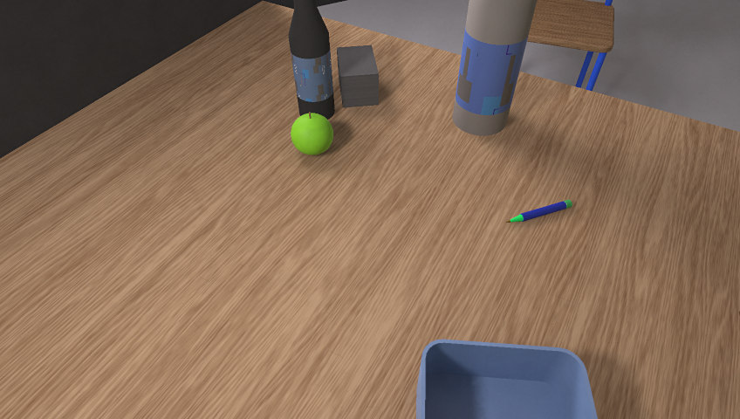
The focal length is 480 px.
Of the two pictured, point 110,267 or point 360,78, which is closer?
point 110,267

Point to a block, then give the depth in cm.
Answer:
(358, 76), 76.9 cm

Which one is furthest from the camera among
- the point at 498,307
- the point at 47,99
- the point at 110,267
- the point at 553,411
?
the point at 47,99

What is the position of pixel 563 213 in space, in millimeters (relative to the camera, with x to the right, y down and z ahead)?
(261, 5, 643)

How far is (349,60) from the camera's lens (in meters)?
0.798

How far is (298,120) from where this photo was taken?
69.8 cm

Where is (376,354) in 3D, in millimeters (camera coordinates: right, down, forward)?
(7, 155, 509)

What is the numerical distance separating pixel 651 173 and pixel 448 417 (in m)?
0.481

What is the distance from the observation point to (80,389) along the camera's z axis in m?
0.486

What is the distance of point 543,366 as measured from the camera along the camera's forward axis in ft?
1.506

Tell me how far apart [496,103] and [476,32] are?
11.3 centimetres

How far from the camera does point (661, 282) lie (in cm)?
56.7

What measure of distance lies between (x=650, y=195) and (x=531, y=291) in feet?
0.830

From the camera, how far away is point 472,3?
0.633 meters

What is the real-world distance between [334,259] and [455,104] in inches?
13.18

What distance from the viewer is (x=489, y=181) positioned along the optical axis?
68.6 centimetres

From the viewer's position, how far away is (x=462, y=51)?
0.693 metres

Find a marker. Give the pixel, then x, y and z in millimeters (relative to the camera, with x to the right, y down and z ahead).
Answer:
(542, 211), at (229, 3, 632)

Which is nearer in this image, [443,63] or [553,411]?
[553,411]
